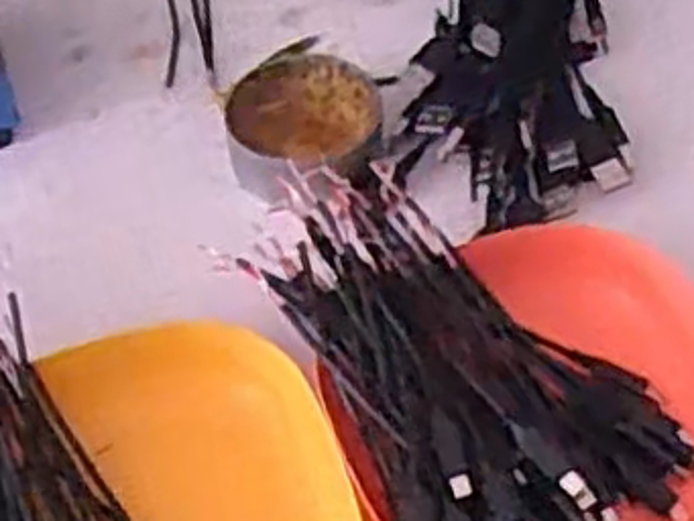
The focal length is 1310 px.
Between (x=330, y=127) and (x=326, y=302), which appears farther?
(x=330, y=127)

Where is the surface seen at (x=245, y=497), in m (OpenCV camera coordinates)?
(-0.034, 0.080, 0.440)

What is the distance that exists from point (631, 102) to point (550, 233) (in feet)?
0.32

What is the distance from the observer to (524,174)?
530mm

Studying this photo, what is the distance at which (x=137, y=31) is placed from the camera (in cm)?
62.6

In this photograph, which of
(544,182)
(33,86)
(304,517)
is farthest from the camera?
(33,86)

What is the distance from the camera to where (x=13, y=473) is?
0.43 m

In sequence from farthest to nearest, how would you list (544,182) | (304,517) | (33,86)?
(33,86) → (544,182) → (304,517)

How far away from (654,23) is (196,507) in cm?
30.3

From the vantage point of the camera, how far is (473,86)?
1.803 ft

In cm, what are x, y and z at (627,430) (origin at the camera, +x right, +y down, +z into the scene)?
(9.6, 5.8, 44.8)

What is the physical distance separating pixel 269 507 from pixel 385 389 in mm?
56

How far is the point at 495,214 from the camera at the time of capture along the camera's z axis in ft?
1.72

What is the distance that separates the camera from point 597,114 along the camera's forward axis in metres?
0.55

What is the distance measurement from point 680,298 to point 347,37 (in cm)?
21.5

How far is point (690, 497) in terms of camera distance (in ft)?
1.44

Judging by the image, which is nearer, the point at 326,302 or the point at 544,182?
the point at 326,302

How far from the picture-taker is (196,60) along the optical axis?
0.59m

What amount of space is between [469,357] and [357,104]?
0.453ft

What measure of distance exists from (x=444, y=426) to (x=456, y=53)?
19.7cm

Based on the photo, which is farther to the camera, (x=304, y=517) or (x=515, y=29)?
(x=515, y=29)

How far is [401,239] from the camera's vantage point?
0.47 m

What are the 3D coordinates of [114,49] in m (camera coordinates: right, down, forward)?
(-0.109, -0.099, 0.618)
